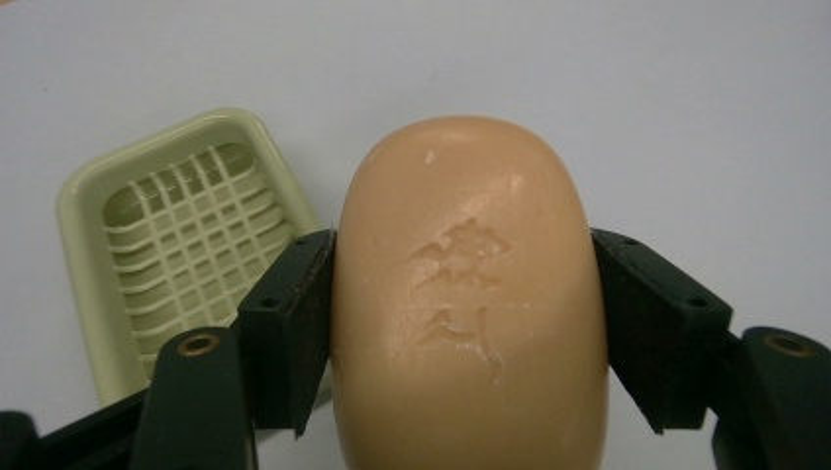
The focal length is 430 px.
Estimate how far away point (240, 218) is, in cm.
17.5
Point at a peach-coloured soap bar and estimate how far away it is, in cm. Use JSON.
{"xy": [469, 333], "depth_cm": 7.3}
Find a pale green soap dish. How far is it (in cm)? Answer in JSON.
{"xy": [183, 208], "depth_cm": 17.8}
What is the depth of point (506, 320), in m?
0.07
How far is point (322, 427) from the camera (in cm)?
15.3
